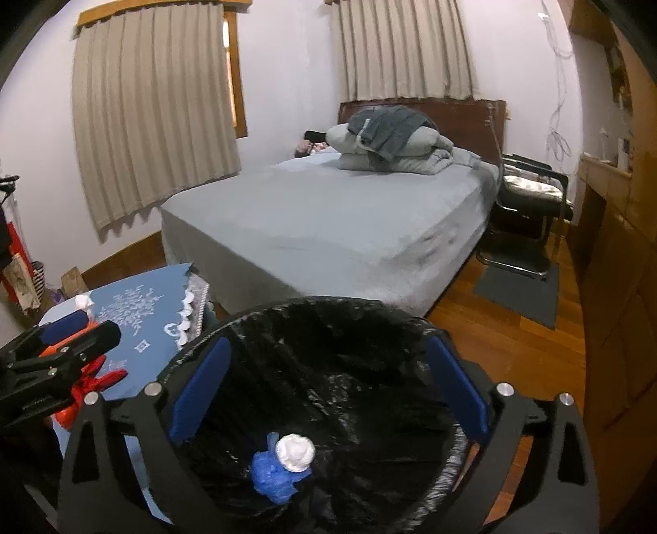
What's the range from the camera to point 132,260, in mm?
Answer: roughly 1745 millimetres
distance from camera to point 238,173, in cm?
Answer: roughly 234.3 centimetres
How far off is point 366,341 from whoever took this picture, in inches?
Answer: roughly 12.8 inches
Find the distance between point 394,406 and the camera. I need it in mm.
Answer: roughly 265 millimetres
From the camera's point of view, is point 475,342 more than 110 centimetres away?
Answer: nope
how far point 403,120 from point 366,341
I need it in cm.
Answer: roughly 130.7 centimetres
